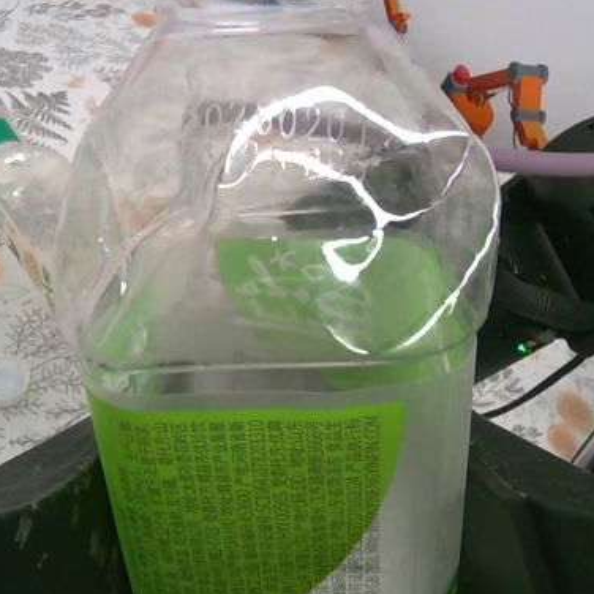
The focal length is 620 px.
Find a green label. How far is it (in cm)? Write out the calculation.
Position in the image: (240, 504)
Edges: (115, 515), (371, 523)
Apparent size = √((371 - 115)² + (523 - 515)²) = 256 px
Actual size ≈ 3.3 cm
Distance = focal length · actual size / apparent size = 620 · 3.3 / 256 = 8.0 cm
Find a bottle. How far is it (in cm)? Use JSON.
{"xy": [275, 244], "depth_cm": 6.8}
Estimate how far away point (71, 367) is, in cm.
40.7
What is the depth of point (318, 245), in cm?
6.9
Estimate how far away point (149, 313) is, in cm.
7.0
